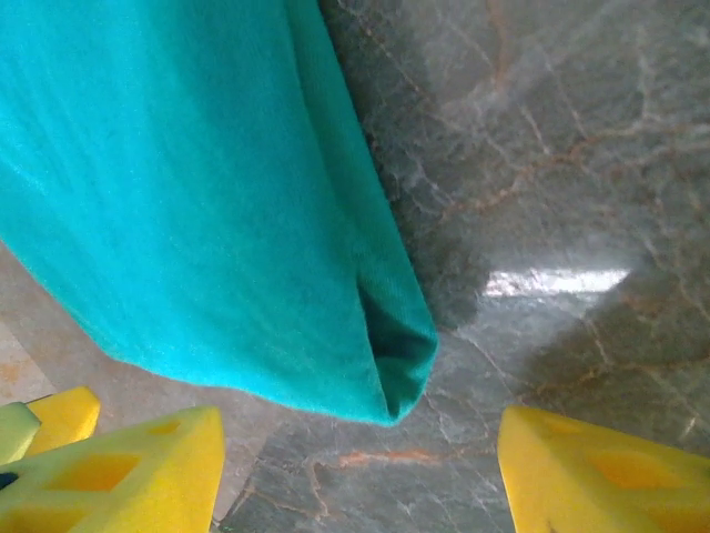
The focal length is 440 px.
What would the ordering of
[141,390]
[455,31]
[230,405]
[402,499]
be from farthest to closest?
[141,390]
[230,405]
[402,499]
[455,31]

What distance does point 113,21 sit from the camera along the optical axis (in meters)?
0.086

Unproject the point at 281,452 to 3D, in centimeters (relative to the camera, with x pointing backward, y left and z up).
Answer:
(-19.9, 3.6, -8.7)

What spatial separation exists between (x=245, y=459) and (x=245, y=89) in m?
0.214

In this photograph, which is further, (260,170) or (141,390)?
(141,390)

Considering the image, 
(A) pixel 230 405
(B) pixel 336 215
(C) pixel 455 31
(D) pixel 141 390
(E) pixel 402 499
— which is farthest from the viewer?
(D) pixel 141 390

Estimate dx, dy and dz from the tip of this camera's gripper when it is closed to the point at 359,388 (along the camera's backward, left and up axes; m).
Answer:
(-0.006, 0.000, 0.007)

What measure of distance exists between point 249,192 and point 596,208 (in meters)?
0.063

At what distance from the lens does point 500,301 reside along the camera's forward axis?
0.087 meters

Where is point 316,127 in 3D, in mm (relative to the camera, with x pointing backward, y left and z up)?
(-82, 8, 26)

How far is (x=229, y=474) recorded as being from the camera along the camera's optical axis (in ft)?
0.890

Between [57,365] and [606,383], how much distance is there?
507 millimetres

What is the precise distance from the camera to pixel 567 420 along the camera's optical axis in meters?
0.082

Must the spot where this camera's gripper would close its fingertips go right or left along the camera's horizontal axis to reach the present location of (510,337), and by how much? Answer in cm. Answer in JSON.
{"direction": "right", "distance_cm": 3.1}

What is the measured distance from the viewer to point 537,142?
68mm

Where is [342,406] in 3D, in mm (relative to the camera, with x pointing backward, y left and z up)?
(-106, 4, -35)

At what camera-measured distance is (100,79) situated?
9.8 cm

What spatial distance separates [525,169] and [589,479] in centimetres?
4.8

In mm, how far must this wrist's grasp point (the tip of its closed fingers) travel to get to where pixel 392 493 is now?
81

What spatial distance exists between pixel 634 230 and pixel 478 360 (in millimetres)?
45

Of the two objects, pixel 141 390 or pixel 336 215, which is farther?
pixel 141 390

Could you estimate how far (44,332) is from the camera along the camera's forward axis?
1.258ft

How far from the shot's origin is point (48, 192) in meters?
0.149

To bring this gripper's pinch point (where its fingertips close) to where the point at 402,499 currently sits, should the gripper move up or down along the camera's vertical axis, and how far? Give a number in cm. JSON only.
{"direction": "down", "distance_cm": 4.9}

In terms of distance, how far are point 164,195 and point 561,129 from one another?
87 millimetres

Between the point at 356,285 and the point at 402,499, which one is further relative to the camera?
the point at 402,499

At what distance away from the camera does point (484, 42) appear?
6.5 centimetres
